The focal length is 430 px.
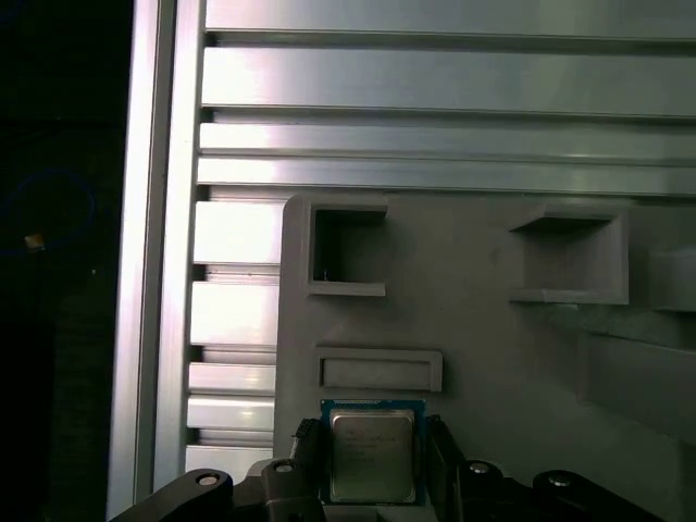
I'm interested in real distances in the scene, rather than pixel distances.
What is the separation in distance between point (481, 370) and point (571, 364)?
43mm

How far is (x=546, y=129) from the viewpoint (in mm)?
216

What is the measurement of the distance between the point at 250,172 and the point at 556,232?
150 mm

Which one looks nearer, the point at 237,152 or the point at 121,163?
the point at 237,152

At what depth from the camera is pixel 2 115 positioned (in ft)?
3.602

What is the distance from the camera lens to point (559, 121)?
0.216 meters

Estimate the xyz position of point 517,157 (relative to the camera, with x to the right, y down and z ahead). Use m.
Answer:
(0.085, -0.055, 0.216)

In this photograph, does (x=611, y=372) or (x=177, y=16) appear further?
(x=177, y=16)

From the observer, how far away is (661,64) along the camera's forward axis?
0.709ft

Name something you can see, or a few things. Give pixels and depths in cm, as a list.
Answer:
- cpu (372, 455): 14.5 cm

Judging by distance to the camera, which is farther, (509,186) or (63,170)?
(63,170)

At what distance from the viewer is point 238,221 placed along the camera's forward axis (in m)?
0.215

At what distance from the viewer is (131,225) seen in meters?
0.215

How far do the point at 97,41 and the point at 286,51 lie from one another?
46.66 inches

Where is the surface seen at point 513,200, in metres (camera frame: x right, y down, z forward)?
(0.082, -0.032, 0.212)

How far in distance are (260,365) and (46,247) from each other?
3.727ft

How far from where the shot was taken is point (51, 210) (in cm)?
108.6

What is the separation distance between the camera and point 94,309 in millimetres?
1069
